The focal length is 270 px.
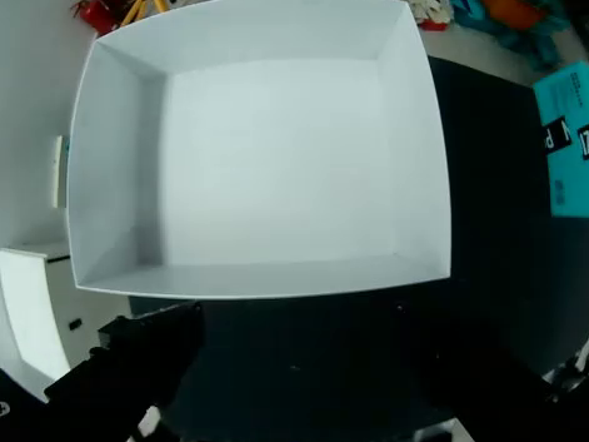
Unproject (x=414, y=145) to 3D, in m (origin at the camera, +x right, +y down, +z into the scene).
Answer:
(0.130, -0.081, 0.258)

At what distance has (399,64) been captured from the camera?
0.26m

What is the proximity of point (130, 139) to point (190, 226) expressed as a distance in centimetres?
16.0

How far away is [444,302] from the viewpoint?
34.9cm

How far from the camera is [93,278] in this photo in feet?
0.77

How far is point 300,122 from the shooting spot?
339mm

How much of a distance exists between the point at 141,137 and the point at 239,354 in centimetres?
35.8

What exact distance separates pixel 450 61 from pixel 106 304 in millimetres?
1133

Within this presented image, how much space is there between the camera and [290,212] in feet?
1.12

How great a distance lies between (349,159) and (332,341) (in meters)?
0.26

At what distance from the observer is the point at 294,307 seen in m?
0.35

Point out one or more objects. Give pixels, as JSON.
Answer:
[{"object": "teal shoebox", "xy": [578, 144]}]

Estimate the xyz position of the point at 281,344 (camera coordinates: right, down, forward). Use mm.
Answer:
(-18, 178, 350)

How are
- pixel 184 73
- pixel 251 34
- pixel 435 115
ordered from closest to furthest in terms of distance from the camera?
pixel 435 115
pixel 251 34
pixel 184 73

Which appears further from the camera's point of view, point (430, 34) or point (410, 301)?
point (430, 34)

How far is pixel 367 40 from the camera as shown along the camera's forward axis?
283 millimetres

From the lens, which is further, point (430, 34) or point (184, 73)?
point (430, 34)

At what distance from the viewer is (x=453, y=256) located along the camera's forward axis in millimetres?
346
